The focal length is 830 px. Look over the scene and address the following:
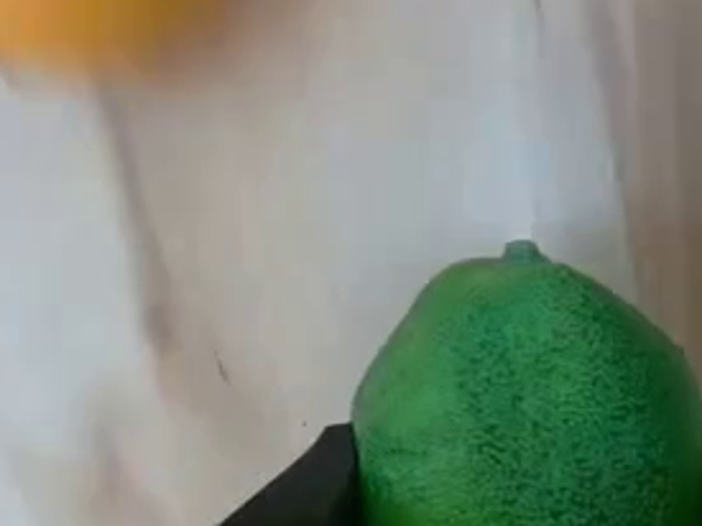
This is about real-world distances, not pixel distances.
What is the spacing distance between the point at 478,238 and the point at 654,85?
0.141 feet

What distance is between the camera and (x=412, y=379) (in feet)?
0.300

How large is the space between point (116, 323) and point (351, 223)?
6.2 centimetres

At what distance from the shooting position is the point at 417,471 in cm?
8.6

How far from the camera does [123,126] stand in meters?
0.189

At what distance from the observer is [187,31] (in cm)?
18.1

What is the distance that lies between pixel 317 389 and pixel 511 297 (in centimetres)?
9.1

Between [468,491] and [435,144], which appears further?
[435,144]

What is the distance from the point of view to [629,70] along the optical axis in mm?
149

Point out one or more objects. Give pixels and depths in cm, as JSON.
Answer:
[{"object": "green lime", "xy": [534, 504], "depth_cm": 8.0}]

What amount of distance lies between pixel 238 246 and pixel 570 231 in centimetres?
7.0

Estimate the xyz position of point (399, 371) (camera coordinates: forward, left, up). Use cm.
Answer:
(9.3, -0.6, -1.2)

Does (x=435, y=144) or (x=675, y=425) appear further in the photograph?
(x=435, y=144)

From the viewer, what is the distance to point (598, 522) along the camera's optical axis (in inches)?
3.11

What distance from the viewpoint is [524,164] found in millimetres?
157

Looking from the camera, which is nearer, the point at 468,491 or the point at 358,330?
the point at 468,491

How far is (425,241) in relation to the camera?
16.6 centimetres

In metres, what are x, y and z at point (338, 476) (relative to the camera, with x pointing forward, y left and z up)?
(0.088, 0.001, -0.023)
